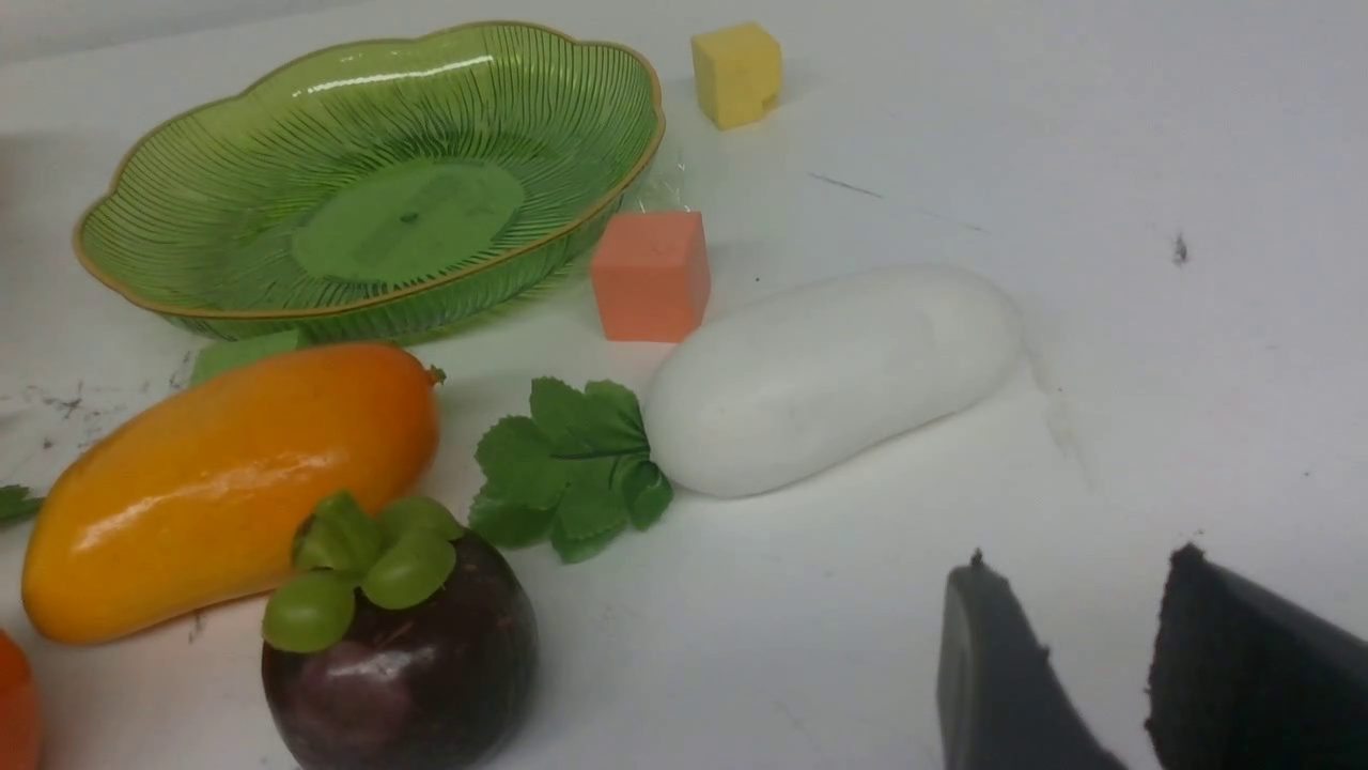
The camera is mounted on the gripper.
1. The white vegetable at (x=833, y=373) length?
Estimated 4.9 inches.
2. gripper aperture needed for the white vegetable at (x=833, y=373)?
Approximately 2.2 inches.
